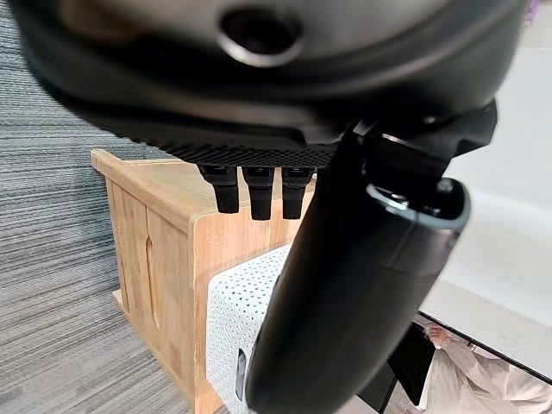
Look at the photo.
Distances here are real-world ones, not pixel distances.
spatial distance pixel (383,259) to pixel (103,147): 72 cm.
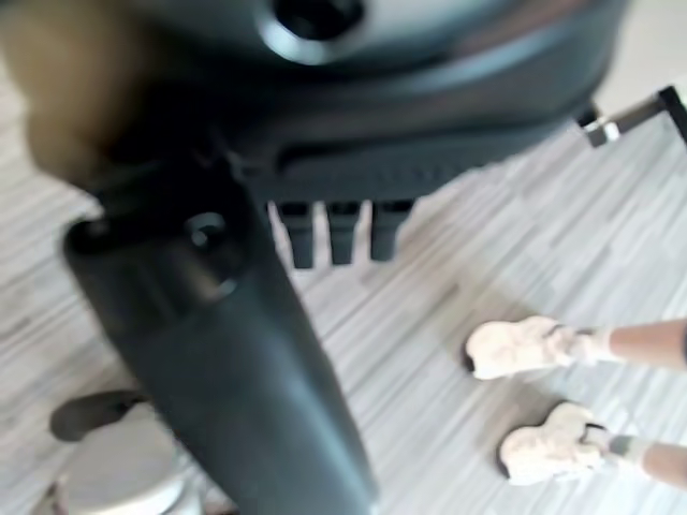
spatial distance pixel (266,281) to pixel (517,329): 79 cm.
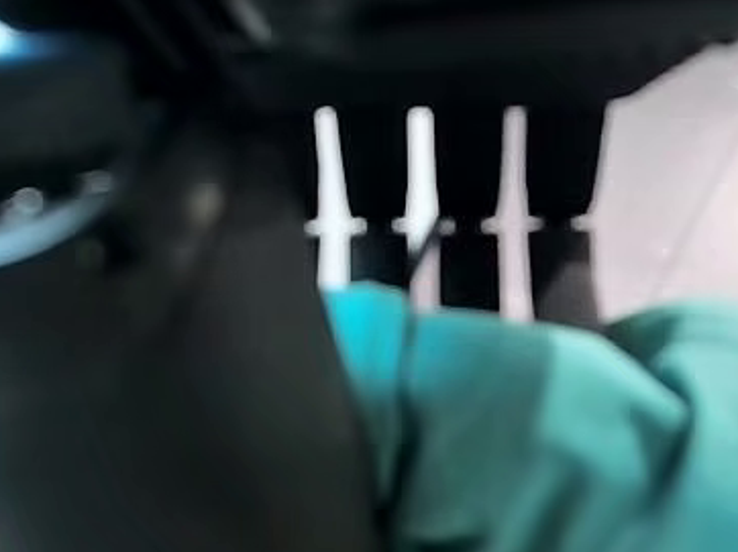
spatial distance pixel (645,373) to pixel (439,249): 5 cm.
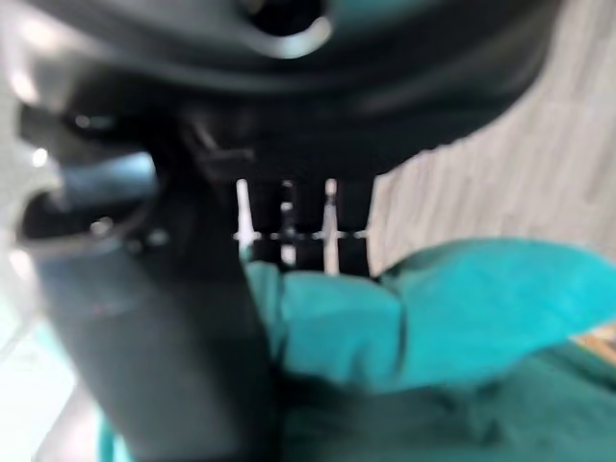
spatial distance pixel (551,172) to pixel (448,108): 103 cm.
